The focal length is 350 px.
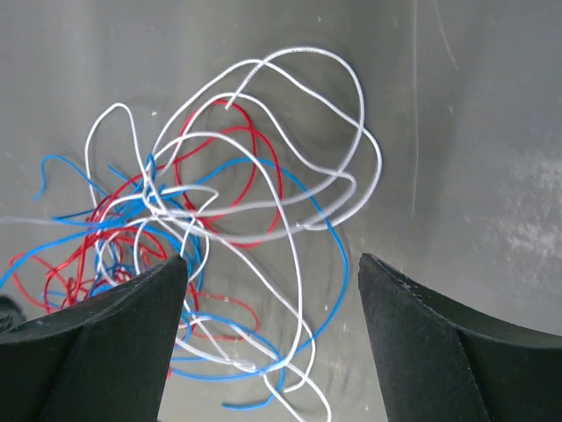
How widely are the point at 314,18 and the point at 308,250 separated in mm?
124

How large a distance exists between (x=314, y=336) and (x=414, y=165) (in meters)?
0.123

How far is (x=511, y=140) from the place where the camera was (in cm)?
14.9

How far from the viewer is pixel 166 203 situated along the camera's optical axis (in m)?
0.242

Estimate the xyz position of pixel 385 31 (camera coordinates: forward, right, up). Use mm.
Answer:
(158, 48, 84)

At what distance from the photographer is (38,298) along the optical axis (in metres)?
0.357

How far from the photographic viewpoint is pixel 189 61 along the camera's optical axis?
8.07 inches

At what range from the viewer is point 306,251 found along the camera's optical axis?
207 millimetres

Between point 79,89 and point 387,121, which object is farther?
point 79,89

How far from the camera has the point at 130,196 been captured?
247 millimetres

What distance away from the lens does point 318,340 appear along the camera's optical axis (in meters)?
0.222

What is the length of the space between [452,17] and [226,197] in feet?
0.495

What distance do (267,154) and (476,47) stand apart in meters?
0.113

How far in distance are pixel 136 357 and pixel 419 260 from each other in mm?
142

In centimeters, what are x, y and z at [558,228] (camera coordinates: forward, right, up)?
(15.0, 12.3, -0.6)

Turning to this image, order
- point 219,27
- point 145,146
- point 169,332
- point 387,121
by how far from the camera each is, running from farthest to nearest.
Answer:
point 145,146, point 219,27, point 387,121, point 169,332

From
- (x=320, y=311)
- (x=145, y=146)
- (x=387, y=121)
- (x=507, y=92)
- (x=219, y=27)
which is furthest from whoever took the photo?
(x=145, y=146)

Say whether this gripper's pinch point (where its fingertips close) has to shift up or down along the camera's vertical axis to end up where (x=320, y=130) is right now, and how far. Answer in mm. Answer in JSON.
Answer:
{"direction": "up", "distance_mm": 64}

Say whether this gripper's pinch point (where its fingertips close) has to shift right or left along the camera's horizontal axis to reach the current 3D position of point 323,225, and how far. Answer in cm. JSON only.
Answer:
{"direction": "right", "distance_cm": 2.8}

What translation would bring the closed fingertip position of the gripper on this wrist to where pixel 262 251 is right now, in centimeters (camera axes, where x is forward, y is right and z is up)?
(7.2, -0.8, -0.4)

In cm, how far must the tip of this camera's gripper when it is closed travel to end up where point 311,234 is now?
5.8

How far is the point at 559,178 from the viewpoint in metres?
0.145

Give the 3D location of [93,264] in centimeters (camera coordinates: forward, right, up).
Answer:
(29.9, -16.4, -4.4)

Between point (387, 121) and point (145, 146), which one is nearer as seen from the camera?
point (387, 121)

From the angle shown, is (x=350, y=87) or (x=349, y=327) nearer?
(x=350, y=87)

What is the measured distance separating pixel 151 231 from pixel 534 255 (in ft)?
0.763

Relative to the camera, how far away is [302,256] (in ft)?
0.685
